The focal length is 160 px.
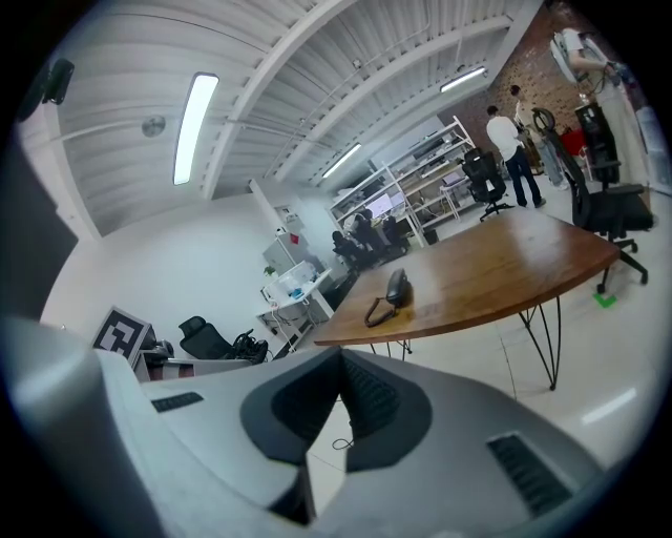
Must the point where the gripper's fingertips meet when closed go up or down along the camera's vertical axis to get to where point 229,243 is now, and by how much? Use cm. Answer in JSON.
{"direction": "up", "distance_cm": 39.2}

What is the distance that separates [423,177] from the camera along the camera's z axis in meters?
2.727

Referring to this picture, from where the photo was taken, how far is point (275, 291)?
1487mm

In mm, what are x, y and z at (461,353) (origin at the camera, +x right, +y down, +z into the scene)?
(754, 532, 759)

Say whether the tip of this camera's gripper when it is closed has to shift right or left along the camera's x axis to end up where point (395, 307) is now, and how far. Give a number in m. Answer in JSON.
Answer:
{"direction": "right", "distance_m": 0.185}

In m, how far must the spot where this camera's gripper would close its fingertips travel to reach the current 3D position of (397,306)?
0.424

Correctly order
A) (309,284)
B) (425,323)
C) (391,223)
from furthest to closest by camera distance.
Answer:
(391,223)
(309,284)
(425,323)

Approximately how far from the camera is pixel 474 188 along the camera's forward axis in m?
1.708

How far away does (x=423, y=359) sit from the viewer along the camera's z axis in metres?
0.899

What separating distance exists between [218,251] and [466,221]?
3938 millimetres

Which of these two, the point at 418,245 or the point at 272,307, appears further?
the point at 418,245

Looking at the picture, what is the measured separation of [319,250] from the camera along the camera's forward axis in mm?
3113

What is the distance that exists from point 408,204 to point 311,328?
3.076 meters

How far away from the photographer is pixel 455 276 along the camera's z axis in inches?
16.25

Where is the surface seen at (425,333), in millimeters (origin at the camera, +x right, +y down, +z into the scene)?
(203, 155, 327)

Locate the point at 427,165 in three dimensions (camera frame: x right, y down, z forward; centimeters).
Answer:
(189.5, -217.2, 277.8)

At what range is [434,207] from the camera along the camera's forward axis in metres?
3.097

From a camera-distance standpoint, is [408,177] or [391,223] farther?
[408,177]

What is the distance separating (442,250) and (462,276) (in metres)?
0.248

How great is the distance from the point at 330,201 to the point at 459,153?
3465 mm

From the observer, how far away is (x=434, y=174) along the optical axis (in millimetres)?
2634

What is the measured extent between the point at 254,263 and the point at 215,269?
1.850 ft

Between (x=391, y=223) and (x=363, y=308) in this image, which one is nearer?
(x=363, y=308)

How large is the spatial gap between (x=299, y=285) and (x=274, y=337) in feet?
3.514

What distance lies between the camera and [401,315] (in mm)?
424

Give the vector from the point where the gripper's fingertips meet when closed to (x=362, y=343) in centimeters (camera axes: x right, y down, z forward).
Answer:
(7.8, 17.5, 34.0)

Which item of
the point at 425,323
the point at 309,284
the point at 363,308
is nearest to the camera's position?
the point at 425,323
